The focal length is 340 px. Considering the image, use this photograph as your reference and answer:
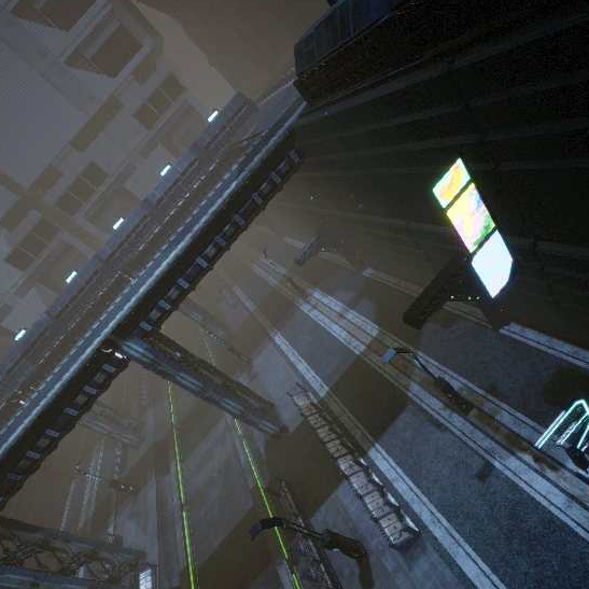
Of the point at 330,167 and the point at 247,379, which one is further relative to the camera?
the point at 247,379

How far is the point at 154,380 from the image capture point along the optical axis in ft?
143

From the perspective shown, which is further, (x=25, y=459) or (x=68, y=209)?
(x=68, y=209)

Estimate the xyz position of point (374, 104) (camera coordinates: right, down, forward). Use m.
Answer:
(2.41, -5.68, 10.64)

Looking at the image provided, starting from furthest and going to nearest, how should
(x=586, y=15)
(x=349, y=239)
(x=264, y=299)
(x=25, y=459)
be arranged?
(x=264, y=299) > (x=349, y=239) > (x=25, y=459) > (x=586, y=15)

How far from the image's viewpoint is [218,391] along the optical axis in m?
18.7

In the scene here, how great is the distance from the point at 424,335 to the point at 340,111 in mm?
12183

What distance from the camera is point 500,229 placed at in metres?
10.5

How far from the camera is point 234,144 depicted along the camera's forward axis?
27402 millimetres

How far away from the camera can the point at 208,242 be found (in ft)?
56.1

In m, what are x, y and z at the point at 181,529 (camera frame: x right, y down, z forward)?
(-7.75, 16.15, 23.02)

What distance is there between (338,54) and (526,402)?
46.9 feet

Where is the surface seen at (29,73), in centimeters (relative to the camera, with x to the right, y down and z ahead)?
(-3129, -2598, 4301)

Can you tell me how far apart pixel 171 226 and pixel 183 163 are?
17.4 ft

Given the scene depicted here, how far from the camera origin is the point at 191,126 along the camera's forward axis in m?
50.8

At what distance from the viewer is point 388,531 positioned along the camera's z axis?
13084mm

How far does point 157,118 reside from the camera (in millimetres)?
49234

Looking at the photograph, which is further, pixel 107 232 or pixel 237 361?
pixel 107 232

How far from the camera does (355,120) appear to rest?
39.3 feet

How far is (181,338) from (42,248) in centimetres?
2219

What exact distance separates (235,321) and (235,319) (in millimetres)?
416

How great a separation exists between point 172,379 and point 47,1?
5061 centimetres

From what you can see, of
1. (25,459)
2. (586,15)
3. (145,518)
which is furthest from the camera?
(145,518)
